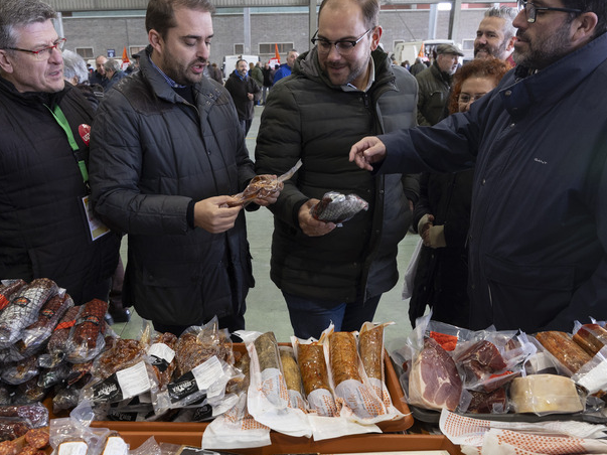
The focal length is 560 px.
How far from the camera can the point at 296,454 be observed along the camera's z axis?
49.6 inches

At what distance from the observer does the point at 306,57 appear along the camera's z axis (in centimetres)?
242

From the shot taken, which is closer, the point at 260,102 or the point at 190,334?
the point at 190,334

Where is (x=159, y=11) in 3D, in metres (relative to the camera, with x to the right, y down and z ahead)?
(-0.53, -0.77, 2.04)

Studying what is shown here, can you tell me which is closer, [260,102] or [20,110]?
[20,110]

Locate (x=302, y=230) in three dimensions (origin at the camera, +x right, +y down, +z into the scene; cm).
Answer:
(-1, 2, 212)

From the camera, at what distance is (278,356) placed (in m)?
1.58

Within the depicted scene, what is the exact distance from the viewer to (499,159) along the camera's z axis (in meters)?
2.00

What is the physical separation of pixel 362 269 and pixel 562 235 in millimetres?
828

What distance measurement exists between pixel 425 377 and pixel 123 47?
78.9 ft

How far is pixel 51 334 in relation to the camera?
4.78 ft

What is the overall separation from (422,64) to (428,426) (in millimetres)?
15979

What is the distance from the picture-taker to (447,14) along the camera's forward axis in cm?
2341

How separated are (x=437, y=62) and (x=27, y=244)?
442 cm

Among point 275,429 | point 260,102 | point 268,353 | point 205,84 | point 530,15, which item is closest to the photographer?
point 275,429

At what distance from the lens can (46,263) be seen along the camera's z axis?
2192mm

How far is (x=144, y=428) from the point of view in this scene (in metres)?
1.34

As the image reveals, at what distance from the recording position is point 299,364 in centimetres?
161

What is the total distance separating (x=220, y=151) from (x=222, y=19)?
72.9 feet

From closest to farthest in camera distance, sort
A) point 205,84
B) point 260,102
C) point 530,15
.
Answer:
point 530,15, point 205,84, point 260,102

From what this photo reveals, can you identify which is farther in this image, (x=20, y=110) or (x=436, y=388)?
(x=20, y=110)

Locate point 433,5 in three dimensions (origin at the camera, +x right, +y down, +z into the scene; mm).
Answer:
(5006, -8612, 22941)

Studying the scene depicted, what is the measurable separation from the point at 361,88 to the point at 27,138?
1.33 metres
